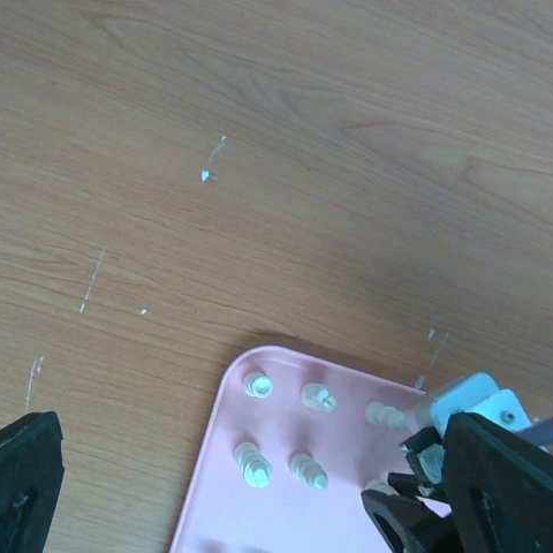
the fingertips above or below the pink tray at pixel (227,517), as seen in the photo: Above.
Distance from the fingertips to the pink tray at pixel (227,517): 231 mm.
